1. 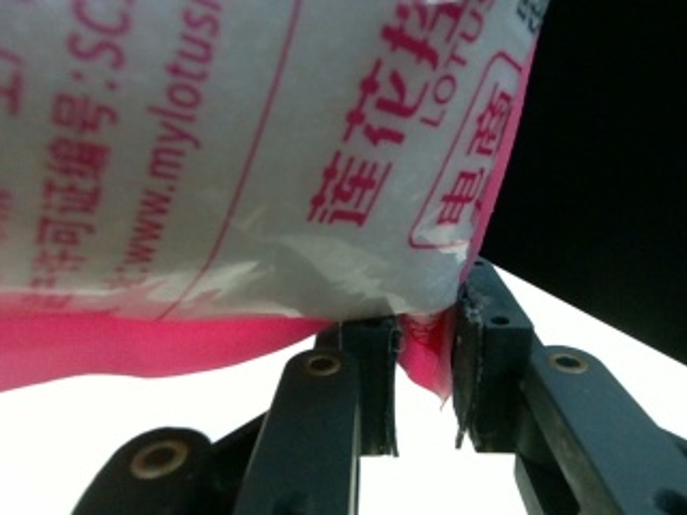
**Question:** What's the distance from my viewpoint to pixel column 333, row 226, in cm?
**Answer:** Approx. 6.1 cm

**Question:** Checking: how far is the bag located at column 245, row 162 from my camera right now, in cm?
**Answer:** Approx. 5.1 cm

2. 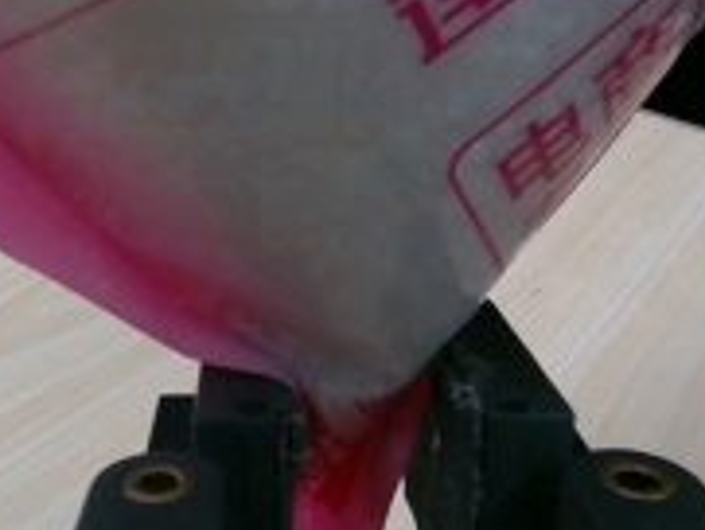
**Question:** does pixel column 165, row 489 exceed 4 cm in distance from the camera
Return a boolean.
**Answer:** True

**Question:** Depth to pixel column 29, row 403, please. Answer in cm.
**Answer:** Approx. 17.7 cm

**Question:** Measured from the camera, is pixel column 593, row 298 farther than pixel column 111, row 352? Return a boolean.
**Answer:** True

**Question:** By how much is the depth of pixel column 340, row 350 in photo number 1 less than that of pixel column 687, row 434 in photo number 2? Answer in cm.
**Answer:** 11.9 cm

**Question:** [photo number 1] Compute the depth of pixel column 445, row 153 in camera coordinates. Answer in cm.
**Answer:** Approx. 6.0 cm

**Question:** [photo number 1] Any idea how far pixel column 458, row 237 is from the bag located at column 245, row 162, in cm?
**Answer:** Approx. 3.7 cm

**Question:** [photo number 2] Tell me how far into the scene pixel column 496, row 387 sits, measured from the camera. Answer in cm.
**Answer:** Approx. 7.9 cm

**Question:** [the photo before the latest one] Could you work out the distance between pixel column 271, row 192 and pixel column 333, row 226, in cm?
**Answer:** Approx. 1.0 cm

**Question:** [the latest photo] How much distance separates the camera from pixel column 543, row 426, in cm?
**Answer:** Approx. 7.5 cm

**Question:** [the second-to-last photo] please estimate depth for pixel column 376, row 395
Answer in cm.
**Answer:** Approx. 8.0 cm

